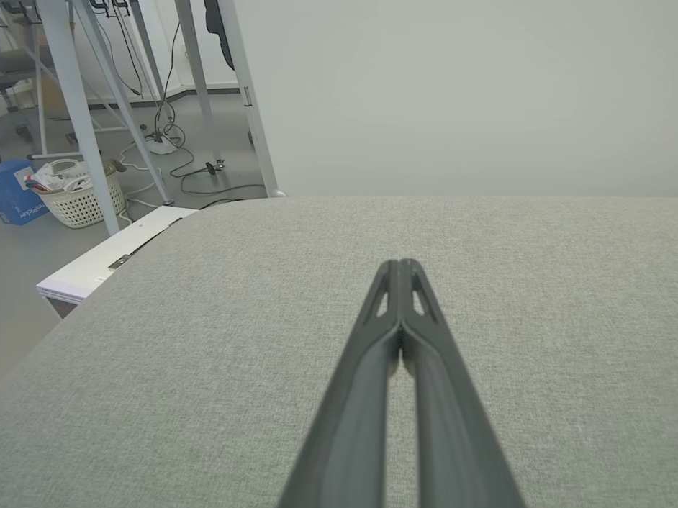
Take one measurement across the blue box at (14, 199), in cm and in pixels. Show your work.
Real size ≈ 22.2 cm
Edge pixels: (0, 163), (23, 223)
Size in the image = sqrt((23 - 0)^2 + (223 - 163)^2) = 64 px
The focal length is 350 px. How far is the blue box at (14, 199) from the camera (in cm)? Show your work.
Distance = focal length * real size / size in the image = 350 * 22.2 / 64 = 121.4 cm
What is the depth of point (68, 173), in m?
1.202
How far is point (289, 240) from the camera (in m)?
0.380
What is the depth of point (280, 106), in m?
0.654
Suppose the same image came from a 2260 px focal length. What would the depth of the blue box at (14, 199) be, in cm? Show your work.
Distance = focal length * real size / size in the image = 2260 * 22.2 / 64 = 783.9 cm
